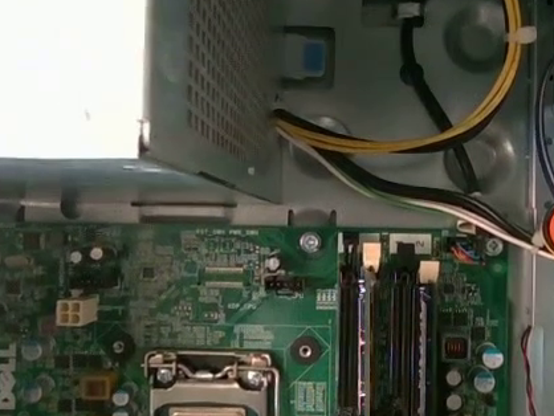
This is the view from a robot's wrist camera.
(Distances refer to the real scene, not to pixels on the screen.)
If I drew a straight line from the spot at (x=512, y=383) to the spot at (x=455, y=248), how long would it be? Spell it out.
Sixty-two millimetres

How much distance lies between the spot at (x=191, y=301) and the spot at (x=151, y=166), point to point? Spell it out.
One hundred forty-one millimetres

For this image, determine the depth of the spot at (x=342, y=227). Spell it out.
Two hundred ten millimetres

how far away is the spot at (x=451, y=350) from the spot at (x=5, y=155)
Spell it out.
One hundred sixty-nine millimetres

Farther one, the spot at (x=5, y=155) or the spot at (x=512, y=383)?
The spot at (x=512, y=383)

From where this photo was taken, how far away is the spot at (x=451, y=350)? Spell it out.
One hundred ninety-three millimetres

